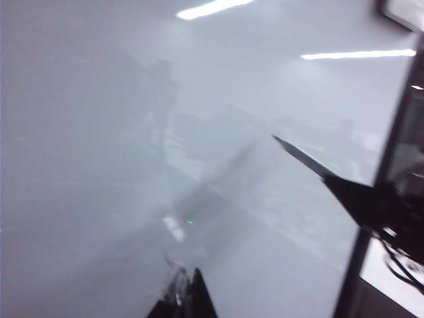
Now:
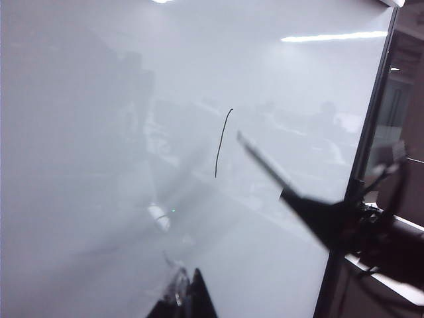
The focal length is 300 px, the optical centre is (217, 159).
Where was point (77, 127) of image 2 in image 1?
[101, 136]
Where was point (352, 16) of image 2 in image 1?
[374, 35]
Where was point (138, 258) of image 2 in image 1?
[151, 268]
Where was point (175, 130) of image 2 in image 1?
[194, 142]
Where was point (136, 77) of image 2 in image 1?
[159, 89]
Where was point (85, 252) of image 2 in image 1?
[100, 258]
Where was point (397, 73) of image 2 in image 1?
[419, 92]
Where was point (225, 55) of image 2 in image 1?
[246, 70]
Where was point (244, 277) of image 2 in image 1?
[256, 293]
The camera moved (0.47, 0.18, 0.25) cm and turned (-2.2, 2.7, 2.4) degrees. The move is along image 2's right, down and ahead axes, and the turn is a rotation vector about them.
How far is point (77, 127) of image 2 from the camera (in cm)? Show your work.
In image 1: (101, 136)
Lens distortion: small
With the camera's turn undone = (101, 136) rotated by (2.2, -2.7, -2.4) degrees = (83, 129)
Shift in x = 83 − 77 = 6 px, too small to triangulate
Depth by eye ≈ 31.6 cm
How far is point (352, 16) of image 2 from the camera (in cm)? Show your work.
In image 1: (374, 35)
Lens distortion: small
With the camera's turn undone = (374, 35) rotated by (2.2, -2.7, -2.4) degrees = (353, 18)
Shift in y = 18 − 16 = 2 px, too small to triangulate
Depth by eye ≈ 50.8 cm
